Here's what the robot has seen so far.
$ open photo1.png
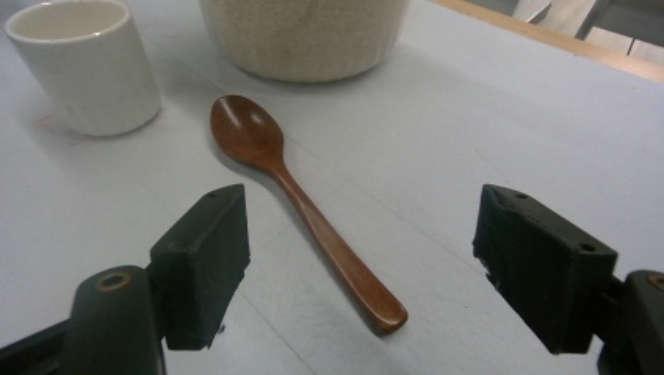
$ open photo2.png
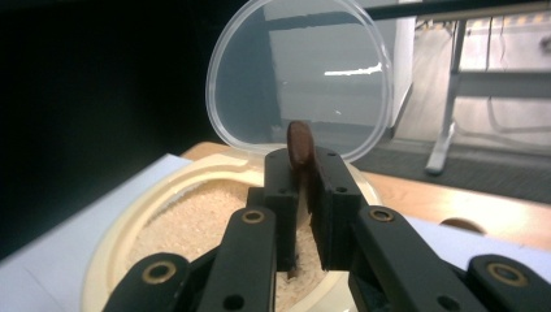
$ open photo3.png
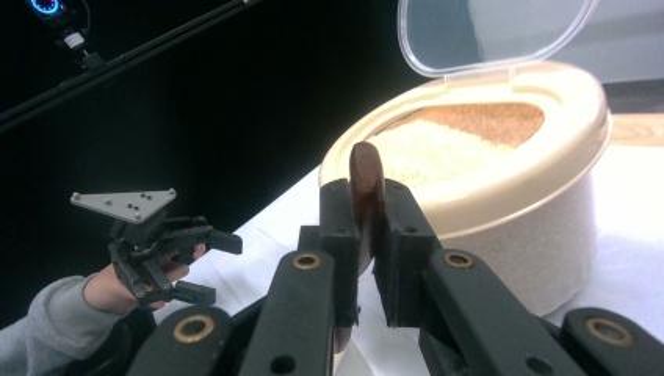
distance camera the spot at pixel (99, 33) 96.9 cm
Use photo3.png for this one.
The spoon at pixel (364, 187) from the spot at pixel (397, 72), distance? 160.1 cm
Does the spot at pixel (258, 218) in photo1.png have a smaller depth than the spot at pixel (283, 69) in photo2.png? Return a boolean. true
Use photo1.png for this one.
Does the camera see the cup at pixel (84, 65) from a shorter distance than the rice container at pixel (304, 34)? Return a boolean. true
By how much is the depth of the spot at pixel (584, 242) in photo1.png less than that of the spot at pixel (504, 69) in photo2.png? 133.2 cm
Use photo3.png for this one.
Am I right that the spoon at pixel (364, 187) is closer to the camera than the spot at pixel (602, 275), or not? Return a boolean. true
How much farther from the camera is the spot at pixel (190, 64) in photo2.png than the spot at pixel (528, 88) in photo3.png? 117.5 cm
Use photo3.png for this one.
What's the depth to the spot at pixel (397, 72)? 157.4 cm
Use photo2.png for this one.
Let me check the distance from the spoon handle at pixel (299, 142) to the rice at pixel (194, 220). 15.6 cm
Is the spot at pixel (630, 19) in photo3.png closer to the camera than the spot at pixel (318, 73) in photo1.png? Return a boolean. false
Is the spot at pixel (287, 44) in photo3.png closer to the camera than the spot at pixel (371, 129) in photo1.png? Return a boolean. false
